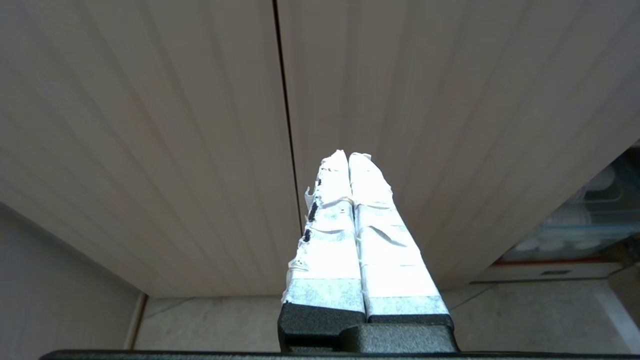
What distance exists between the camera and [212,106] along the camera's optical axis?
31.5 cm

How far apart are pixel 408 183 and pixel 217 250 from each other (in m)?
0.373

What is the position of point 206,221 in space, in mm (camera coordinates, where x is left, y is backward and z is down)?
(181, -511, 58)

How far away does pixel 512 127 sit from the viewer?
353mm

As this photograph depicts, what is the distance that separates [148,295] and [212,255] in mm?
367

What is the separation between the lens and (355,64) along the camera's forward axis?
0.282m

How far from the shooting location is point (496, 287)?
3.005 ft

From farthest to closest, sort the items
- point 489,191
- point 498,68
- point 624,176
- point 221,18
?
point 624,176
point 489,191
point 498,68
point 221,18

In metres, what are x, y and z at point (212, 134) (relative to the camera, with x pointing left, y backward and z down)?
(0.117, -0.349, -0.054)

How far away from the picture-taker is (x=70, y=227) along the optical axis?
1.732 feet

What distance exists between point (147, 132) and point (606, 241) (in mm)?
987

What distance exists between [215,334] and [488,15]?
2.918ft

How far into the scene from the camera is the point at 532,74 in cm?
29.7

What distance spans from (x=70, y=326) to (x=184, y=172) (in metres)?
0.501

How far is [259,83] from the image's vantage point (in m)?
0.295

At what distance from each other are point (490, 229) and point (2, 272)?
799 mm

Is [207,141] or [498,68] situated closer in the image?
[498,68]

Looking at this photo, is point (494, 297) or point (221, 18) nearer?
point (221, 18)

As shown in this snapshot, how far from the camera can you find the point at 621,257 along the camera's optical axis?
2.708 feet

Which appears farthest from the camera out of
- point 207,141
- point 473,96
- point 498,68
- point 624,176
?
point 624,176

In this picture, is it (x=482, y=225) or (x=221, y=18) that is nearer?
(x=221, y=18)

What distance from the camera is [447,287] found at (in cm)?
86.5

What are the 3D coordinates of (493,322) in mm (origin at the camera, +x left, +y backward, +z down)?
(-458, -861, 368)
